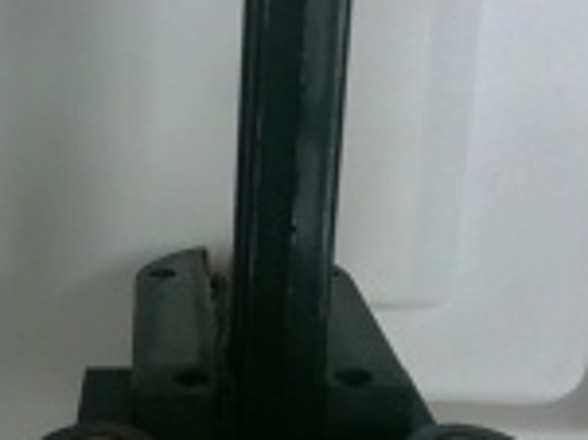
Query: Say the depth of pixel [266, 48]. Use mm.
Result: The camera is 83 mm from pixel [266, 48].
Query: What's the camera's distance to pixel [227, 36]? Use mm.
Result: Around 175 mm.
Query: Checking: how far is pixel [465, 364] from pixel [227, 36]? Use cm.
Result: Roughly 8.9 cm.
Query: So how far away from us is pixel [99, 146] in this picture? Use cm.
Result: Close to 17.4 cm.
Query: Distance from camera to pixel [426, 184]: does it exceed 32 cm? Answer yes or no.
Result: no
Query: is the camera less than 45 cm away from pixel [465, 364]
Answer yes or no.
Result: yes
